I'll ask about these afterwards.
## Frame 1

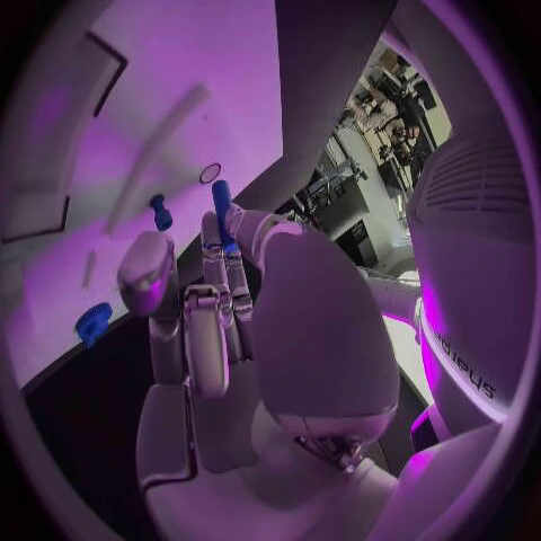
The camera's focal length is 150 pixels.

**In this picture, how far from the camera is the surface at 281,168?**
25.3cm.

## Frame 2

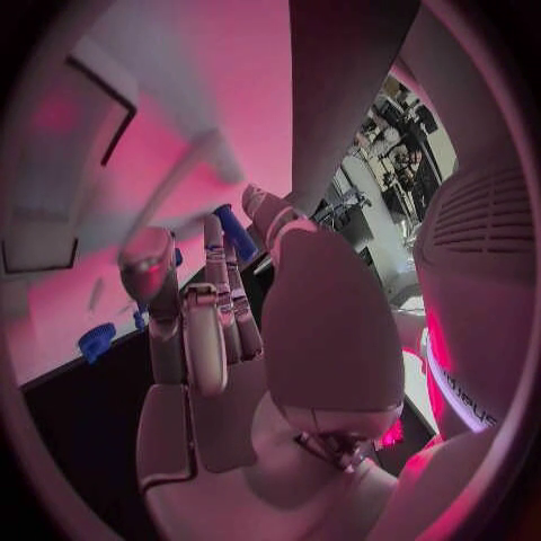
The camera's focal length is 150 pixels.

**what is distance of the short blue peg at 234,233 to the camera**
11.9cm.

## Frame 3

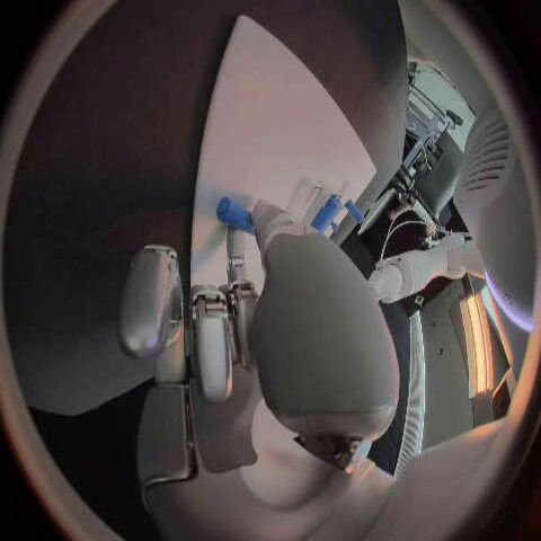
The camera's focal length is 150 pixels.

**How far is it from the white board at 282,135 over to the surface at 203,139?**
5.6cm.

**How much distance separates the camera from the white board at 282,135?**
9.1cm.

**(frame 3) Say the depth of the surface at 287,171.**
12.2cm.

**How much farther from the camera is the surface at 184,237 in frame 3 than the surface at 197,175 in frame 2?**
2.4cm.

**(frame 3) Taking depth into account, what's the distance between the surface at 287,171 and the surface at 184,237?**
9.6cm.

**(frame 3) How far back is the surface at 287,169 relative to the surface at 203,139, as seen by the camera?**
5.6cm.

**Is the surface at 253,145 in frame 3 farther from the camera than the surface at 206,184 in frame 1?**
No.

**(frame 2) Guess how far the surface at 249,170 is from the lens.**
11.5cm.

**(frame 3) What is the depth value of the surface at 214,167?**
8.0cm.

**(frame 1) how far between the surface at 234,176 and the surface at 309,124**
12.2cm.

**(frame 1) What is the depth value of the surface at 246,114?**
9.4cm.

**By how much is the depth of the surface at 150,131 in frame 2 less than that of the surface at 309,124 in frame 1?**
12.8cm.

